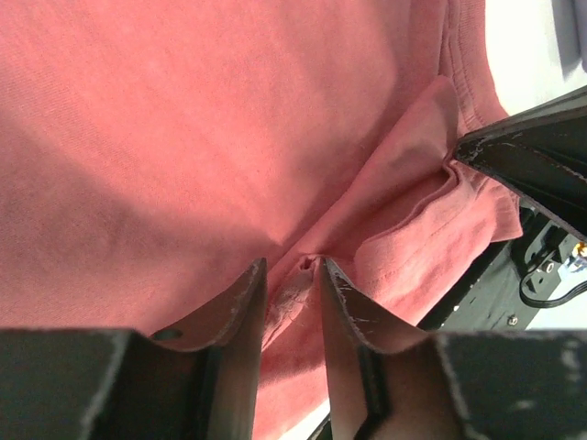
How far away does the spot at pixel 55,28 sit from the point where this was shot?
101 millimeters
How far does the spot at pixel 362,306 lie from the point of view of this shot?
91 millimeters
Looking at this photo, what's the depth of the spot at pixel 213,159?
137 millimeters
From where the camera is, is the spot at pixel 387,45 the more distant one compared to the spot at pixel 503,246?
no
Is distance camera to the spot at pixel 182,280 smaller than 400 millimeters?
yes
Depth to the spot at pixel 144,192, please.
127 millimeters
